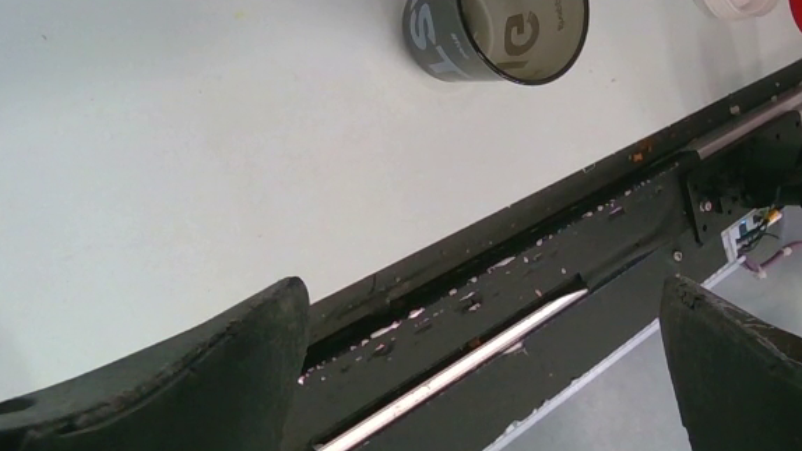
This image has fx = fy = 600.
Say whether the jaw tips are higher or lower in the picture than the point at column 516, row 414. higher
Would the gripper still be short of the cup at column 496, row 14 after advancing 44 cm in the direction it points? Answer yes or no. no
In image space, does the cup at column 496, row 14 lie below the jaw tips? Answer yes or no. no
